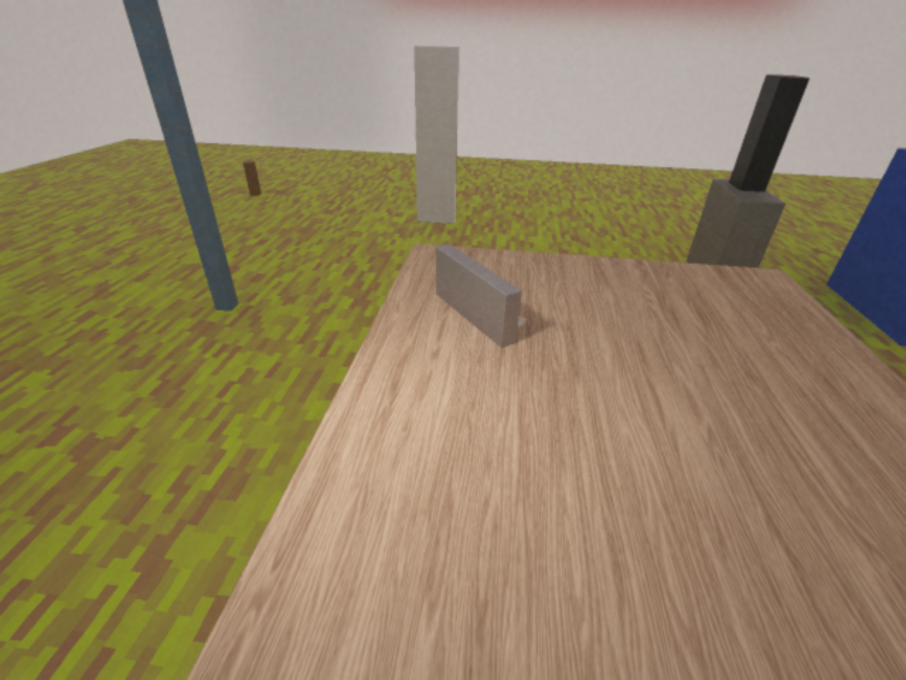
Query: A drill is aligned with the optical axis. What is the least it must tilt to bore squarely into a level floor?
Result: 56°
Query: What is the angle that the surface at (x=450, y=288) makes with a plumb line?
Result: 0°
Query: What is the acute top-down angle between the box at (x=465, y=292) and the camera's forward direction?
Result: 33°
